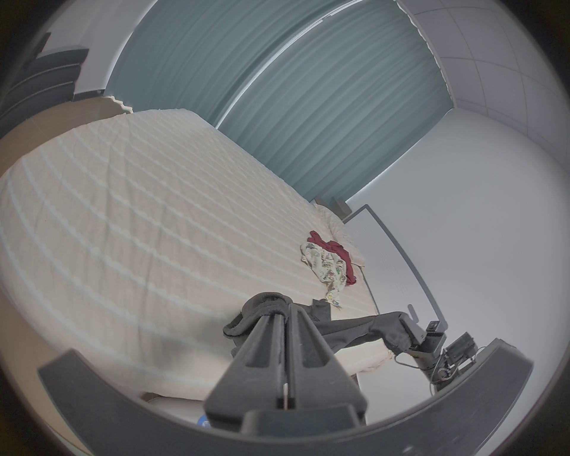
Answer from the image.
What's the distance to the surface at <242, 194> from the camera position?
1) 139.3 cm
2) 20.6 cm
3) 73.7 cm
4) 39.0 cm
3)
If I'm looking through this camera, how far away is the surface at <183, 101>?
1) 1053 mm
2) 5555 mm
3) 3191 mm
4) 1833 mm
1)
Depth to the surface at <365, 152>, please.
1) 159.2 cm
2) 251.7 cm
1)
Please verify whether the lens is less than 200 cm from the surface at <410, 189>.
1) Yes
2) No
1)
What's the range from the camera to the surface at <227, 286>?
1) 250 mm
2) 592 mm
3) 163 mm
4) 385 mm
4)
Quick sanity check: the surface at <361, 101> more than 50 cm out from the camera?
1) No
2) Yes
2)
